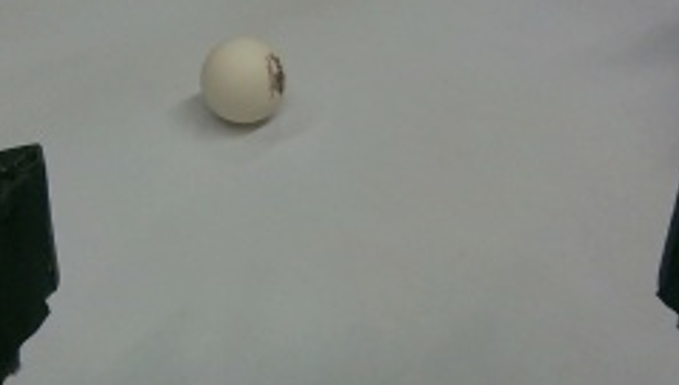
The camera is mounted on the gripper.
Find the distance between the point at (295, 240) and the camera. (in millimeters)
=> 246
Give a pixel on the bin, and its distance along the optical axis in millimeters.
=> bin not visible
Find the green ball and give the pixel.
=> not in this picture
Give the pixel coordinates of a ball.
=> (243, 78)
